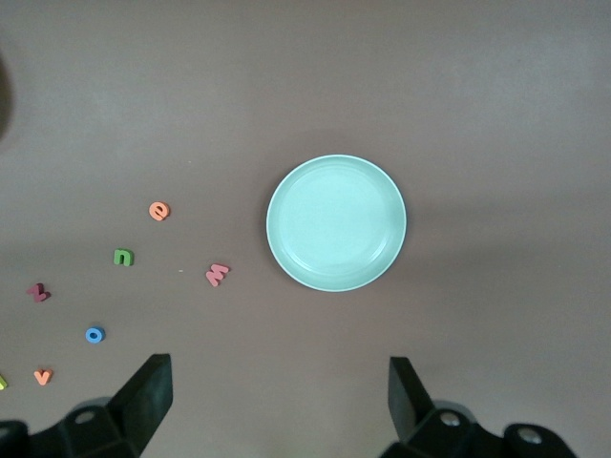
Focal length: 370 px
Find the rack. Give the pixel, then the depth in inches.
I can't answer that: there isn't a rack in the photo.

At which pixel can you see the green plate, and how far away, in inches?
336,222, 21.4 inches

